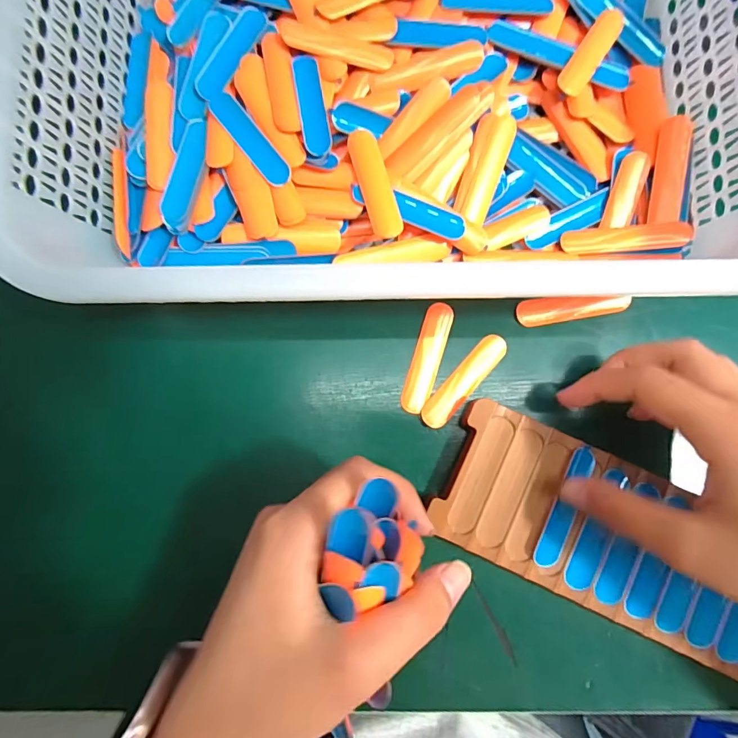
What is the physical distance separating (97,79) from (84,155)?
4.7 centimetres

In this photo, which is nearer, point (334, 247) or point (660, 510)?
point (660, 510)

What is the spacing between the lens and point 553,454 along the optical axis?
233 millimetres

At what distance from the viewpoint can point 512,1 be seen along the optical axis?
0.26 m

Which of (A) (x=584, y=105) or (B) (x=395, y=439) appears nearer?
(A) (x=584, y=105)

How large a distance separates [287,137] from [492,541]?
0.24 meters

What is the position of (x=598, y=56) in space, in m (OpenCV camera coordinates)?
(0.129, -0.176, 0.252)

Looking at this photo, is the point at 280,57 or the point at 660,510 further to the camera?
the point at 280,57

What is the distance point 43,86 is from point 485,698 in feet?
1.21

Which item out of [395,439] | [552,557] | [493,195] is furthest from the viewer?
[395,439]

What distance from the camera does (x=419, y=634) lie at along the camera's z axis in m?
0.16

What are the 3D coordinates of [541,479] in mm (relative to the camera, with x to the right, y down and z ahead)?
(89, 57, 232)

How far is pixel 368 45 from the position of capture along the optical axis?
0.831ft

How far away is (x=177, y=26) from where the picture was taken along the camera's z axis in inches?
9.99

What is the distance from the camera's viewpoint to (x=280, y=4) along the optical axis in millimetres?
259

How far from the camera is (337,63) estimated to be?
252 mm

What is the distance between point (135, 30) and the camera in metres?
0.26

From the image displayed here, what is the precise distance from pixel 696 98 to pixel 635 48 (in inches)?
1.84

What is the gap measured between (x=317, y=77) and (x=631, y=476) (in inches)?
10.72

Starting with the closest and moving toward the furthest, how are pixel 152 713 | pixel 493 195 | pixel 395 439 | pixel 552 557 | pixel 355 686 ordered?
pixel 355 686
pixel 152 713
pixel 552 557
pixel 493 195
pixel 395 439

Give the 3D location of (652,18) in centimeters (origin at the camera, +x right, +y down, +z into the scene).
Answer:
(16.5, -20.4, 26.2)

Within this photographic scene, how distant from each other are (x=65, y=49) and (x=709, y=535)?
356mm

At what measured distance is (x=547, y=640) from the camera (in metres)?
0.24
